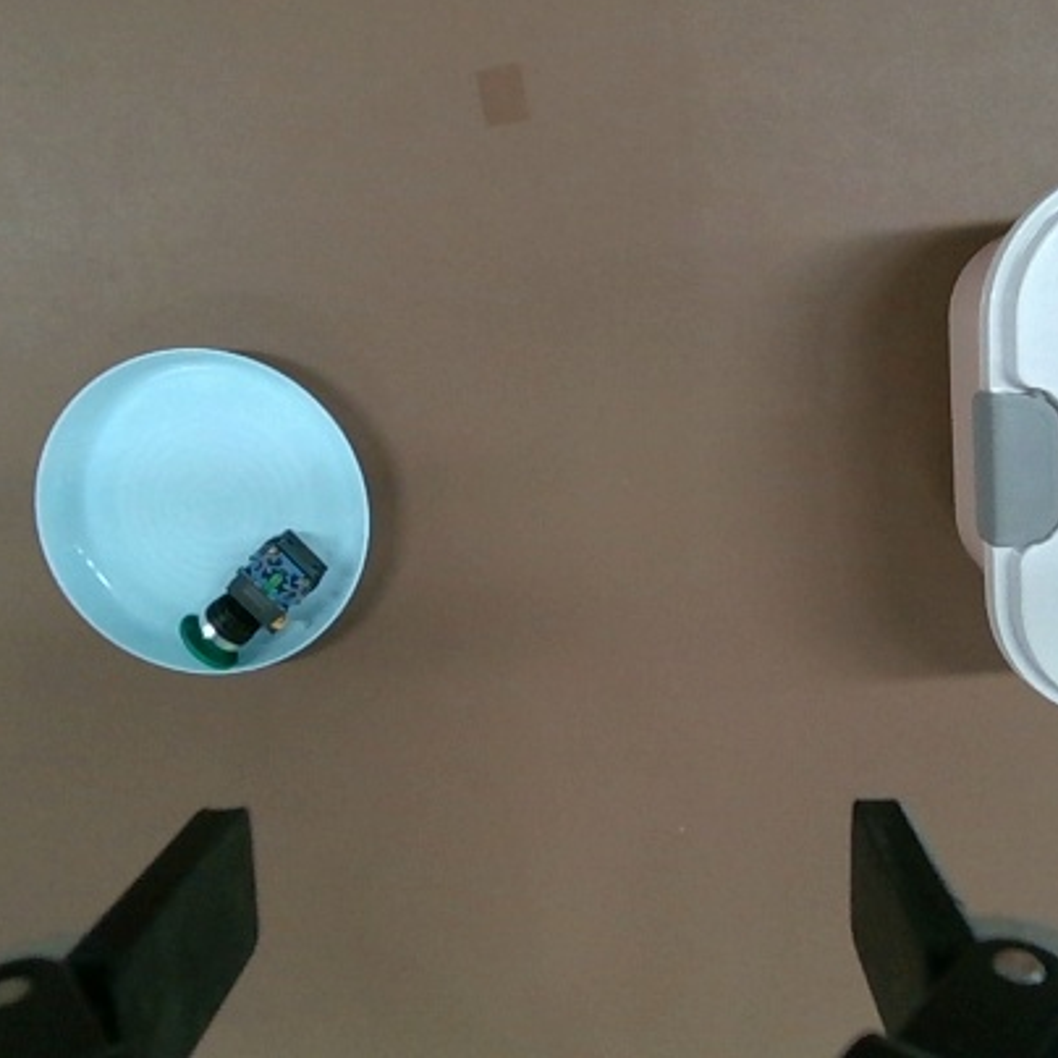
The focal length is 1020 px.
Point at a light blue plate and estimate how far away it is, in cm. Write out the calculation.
Pixel: (187, 456)
Opposite edges: (82, 391), (321, 630)
Size in the image = √((321 - 82)² + (630 - 391)²) = 338 px
Physical size ≈ 18.4 cm
Distance = focal length × physical size / size in the image = 1020 × 18.4 / 338 = 55.5 cm
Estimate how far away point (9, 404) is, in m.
0.566
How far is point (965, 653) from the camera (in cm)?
58.7
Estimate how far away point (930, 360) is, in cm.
56.0
